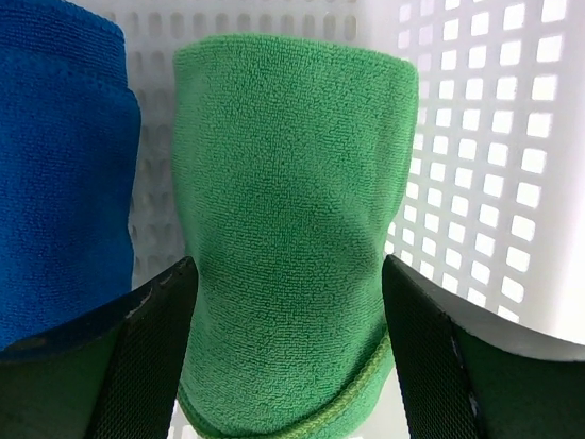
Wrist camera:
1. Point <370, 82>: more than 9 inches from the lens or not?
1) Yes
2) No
2
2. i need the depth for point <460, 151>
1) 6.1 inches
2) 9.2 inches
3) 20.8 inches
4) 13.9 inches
1
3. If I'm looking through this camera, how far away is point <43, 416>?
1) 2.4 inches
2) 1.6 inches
1
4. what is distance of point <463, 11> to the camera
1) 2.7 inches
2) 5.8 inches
2
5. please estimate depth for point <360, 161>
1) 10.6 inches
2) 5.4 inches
2
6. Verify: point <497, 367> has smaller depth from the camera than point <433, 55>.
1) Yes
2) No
1
